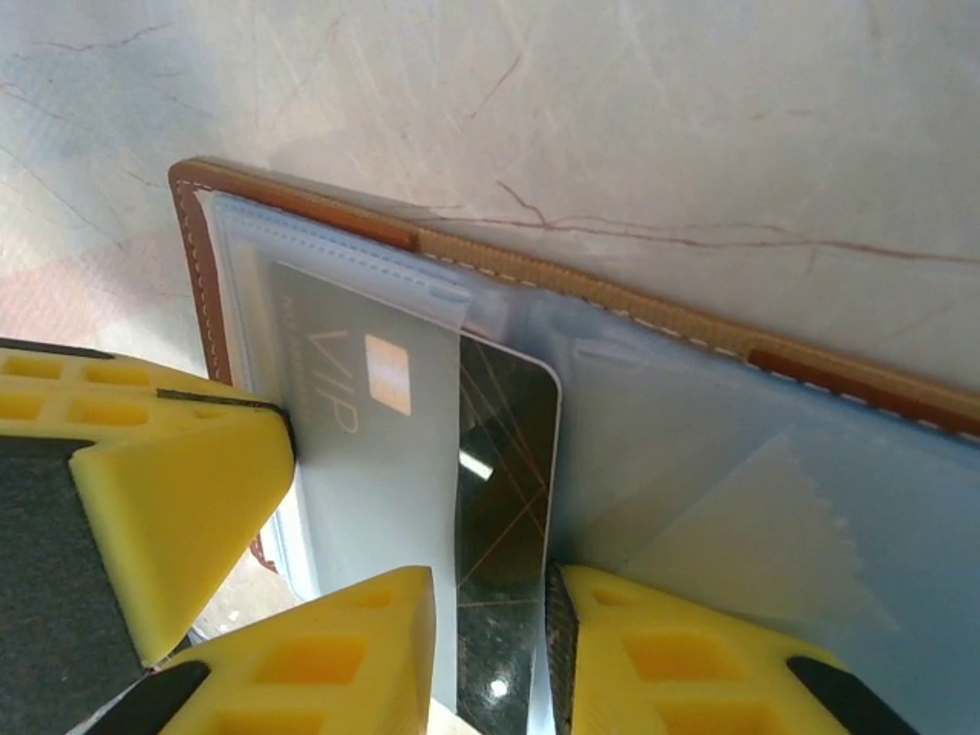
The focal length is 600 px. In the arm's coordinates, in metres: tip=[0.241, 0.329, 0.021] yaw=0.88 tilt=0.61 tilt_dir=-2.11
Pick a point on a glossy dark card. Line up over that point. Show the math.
Glossy dark card: at (506, 460)
Going straight down, the gripper lands at: (500, 587)
Gap right in the picture ≈ -0.001 m
Gap up in the picture ≈ 0.024 m
Picture right, in the arm's axes = (cos(yaw), sin(yaw)) = (cos(0.88), sin(0.88)) = (0.637, 0.771)
Picture up, in the arm's axes = (-sin(yaw), cos(yaw)) = (-0.771, 0.637)
Move = gap right * picture right + gap up * picture up = -0.001 * (0.637, 0.771) + 0.024 * (-0.771, 0.637) = (-0.019, 0.015) m
Goal = tip + move = (0.241, 0.329) + (-0.019, 0.015) = (0.222, 0.344) m
Distance to move = sqrt((-0.019)^2 + 0.015^2) = 0.024 m
Lined up before the move (within 0.02 m)? 0.024 >= 0.02, so no
